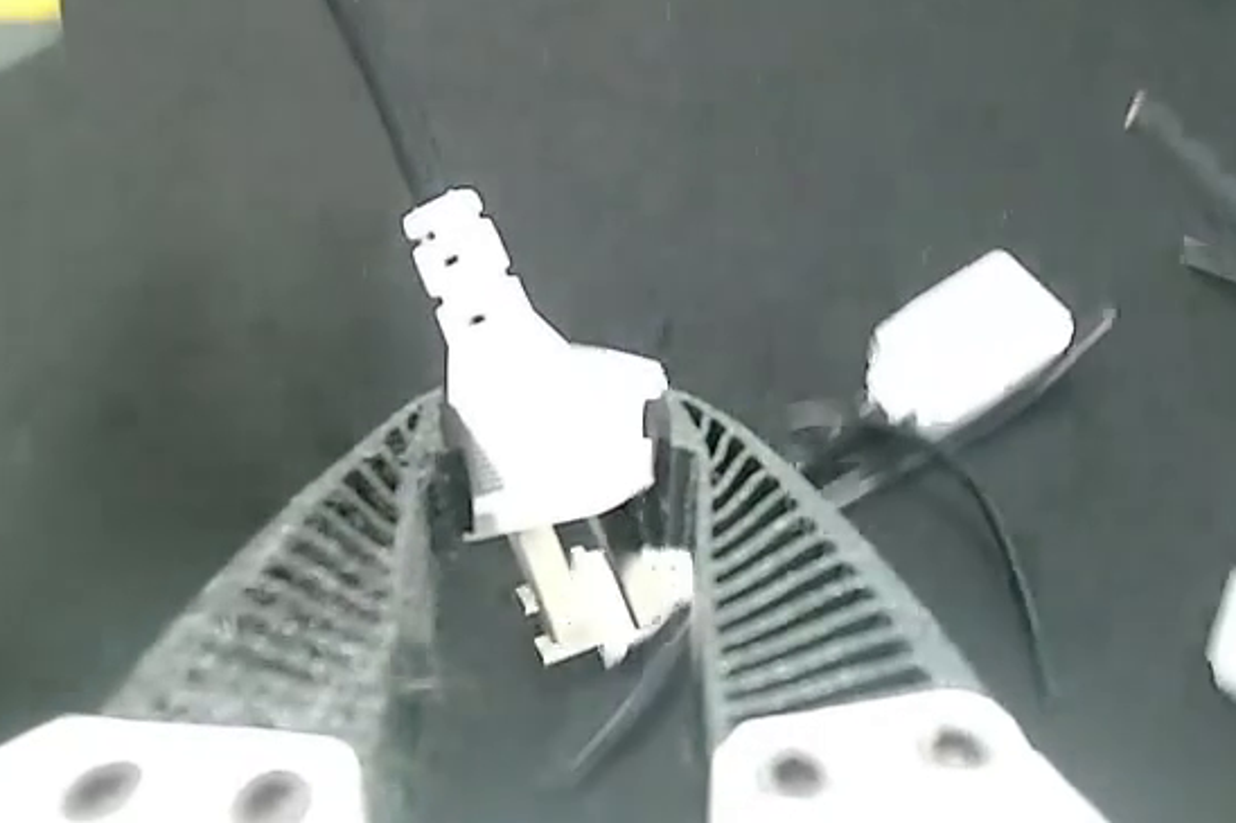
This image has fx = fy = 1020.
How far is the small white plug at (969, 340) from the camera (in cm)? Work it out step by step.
Real span ≈ 5.6 cm
Endpoints: (875, 404), (1048, 289)
Span in pixels = √((1048 − 875)² + (404 − 289)²) = 208 px
Distance = focal length × real span ÷ span in pixels = 1020 × 5.6 ÷ 208 = 27.5 cm
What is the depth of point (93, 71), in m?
0.338
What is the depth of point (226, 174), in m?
0.316
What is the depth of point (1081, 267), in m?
0.310
